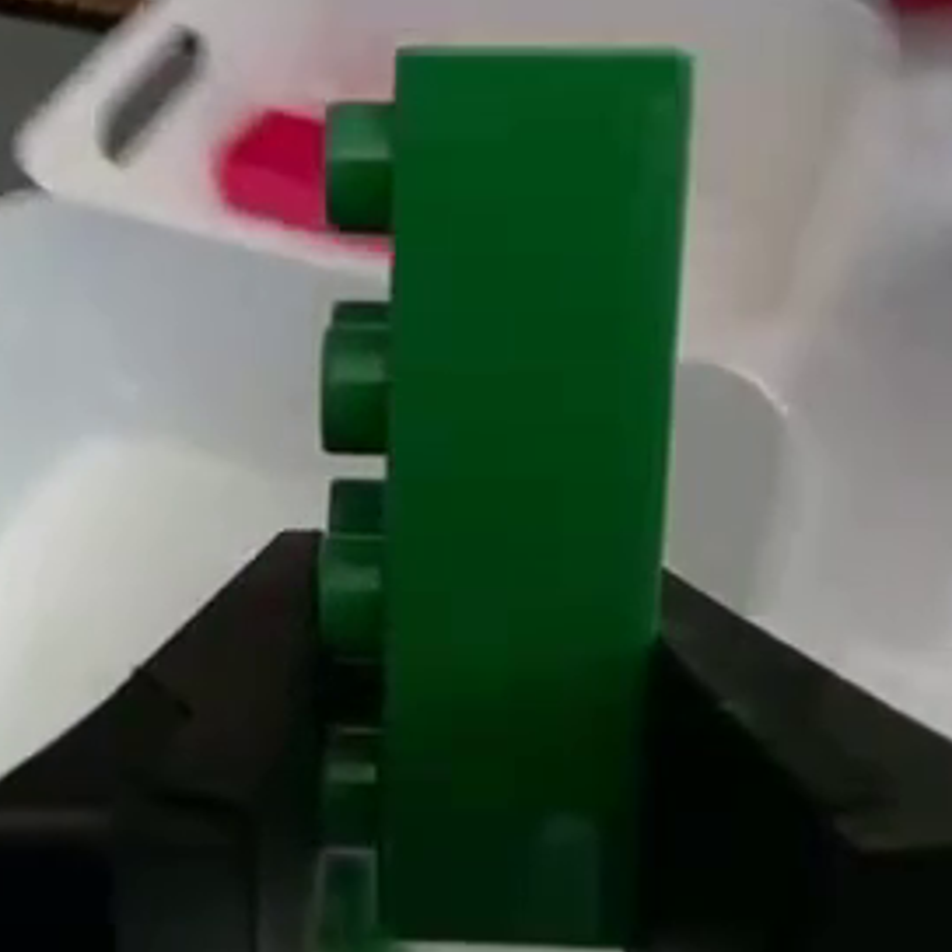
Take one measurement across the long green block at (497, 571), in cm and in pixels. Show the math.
Physical span ≈ 6.3 cm
Endpoints: (487, 938), (512, 49)
Span in pixels = √((512 − 487)² + (938 − 49)²) = 889 px
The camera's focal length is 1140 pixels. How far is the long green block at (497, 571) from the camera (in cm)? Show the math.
Distance = focal length × physical span ÷ span in pixels = 1140 × 6.3 ÷ 889 = 8.1 cm
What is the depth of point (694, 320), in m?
0.336
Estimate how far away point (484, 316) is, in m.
0.078
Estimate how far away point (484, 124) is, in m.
0.076
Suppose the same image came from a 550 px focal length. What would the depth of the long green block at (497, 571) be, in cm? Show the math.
Distance = focal length × physical span ÷ span in pixels = 550 × 6.3 ÷ 889 = 3.9 cm
